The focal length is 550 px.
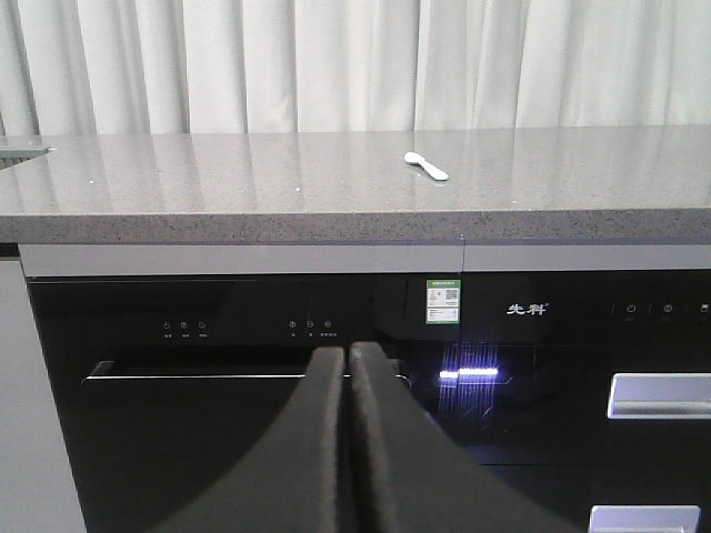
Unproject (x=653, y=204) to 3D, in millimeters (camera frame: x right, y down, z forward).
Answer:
(380, -48, 679)

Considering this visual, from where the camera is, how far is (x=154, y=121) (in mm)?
1319

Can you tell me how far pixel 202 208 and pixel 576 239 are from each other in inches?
18.82

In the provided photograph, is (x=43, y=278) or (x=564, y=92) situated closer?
(x=43, y=278)

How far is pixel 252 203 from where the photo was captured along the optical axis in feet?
2.424

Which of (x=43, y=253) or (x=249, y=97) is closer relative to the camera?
(x=43, y=253)

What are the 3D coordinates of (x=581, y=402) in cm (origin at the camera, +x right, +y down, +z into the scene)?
(33.9, 22.3, 78.8)

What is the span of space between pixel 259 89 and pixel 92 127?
435mm

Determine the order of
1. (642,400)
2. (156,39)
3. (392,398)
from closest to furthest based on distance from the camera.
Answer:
(392,398)
(642,400)
(156,39)

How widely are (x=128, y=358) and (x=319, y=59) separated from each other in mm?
771

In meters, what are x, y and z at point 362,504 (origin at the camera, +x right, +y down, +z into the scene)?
(0.004, 0.044, 0.094)

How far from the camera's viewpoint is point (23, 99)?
1330 mm

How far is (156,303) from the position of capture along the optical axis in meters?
0.755

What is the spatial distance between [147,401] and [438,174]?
0.538 m

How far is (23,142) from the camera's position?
4.141 feet

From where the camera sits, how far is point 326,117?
4.213 feet

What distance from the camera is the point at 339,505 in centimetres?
6.9

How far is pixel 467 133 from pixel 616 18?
395 millimetres

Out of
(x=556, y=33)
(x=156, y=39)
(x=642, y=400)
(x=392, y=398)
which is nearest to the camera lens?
(x=392, y=398)

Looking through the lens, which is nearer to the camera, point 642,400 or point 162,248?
point 162,248

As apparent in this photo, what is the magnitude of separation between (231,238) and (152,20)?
2.567ft

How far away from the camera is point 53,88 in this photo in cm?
131.8

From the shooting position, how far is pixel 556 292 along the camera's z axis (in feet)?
2.394
